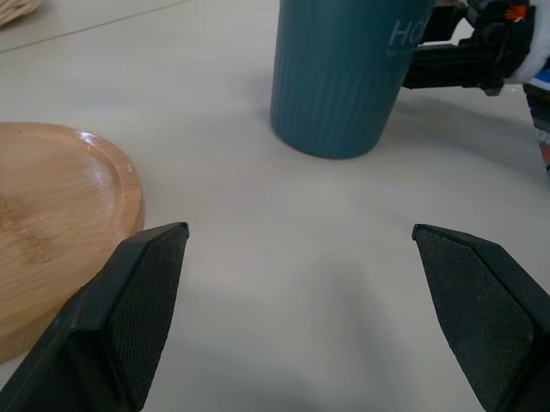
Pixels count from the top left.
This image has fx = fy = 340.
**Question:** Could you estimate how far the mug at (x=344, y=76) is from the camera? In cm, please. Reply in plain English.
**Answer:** The photo places the mug at (x=344, y=76) at a depth of 16.5 centimeters.

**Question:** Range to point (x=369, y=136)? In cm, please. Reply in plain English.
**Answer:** The distance from the camera to point (x=369, y=136) comes out to 19.8 centimeters.

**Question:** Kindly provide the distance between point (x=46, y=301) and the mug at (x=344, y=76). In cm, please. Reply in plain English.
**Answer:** Measured point to point, point (x=46, y=301) and the mug at (x=344, y=76) are 15.7 centimeters apart.

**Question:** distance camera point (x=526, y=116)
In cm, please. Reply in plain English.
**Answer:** The distance from the camera to point (x=526, y=116) is 27.5 centimeters.

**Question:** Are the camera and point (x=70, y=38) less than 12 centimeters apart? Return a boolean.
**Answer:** false

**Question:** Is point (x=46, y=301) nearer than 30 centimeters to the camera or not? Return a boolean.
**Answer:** true

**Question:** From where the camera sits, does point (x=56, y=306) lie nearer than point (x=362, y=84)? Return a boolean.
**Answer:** true

